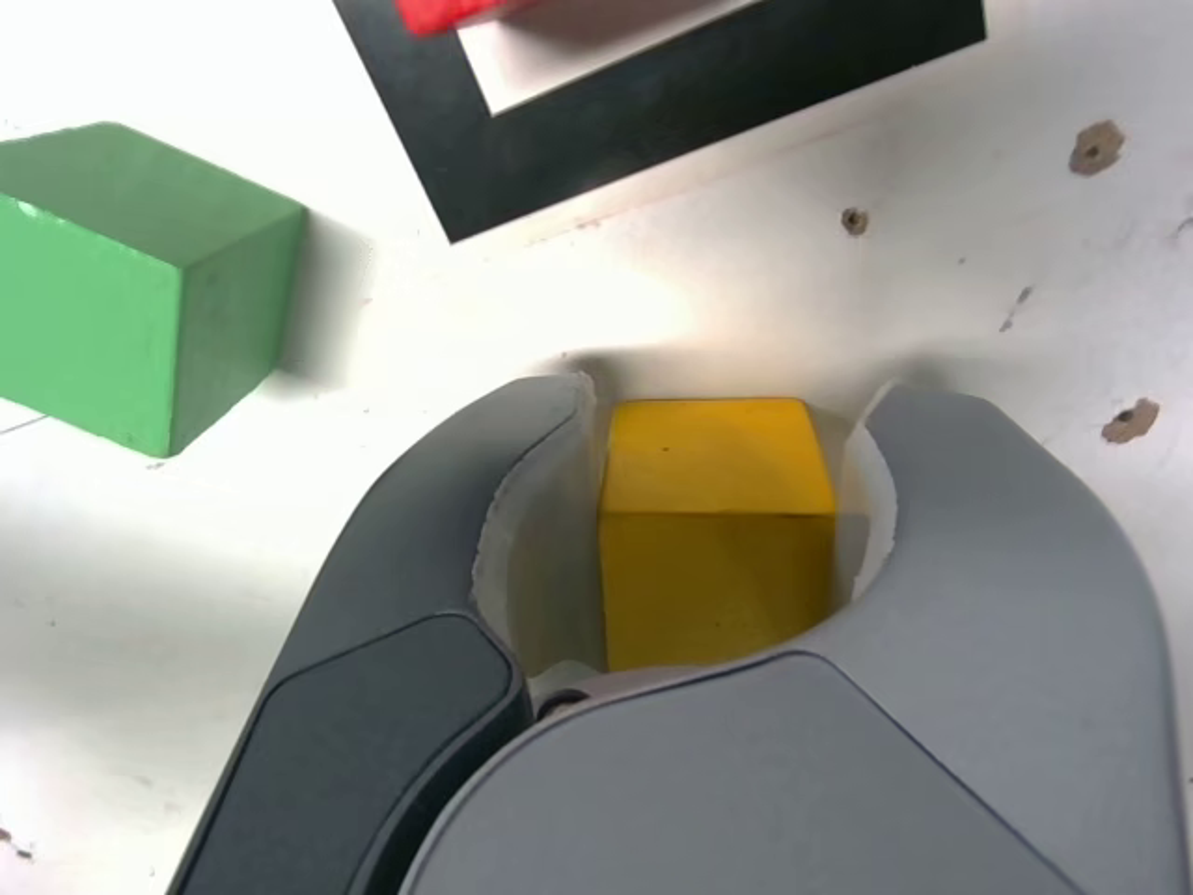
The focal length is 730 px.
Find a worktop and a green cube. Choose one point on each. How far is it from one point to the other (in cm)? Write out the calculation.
Worktop: pixel (970, 245), depth ≈ 12.9 cm
Green cube: pixel (140, 280), depth ≈ 11.1 cm
Gap in the image plane ≈ 13.7 cm
Depth gap = 12.9 - 11.1 = 1.8 cm
Distance = √(gap in the image plane² + depth gap²) = √(13.7² + 1.8²) = 13.8 cm
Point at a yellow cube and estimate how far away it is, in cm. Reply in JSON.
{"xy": [713, 528], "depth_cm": 11.9}
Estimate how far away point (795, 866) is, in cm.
5.0
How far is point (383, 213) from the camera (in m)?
0.14
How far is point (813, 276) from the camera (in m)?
0.14
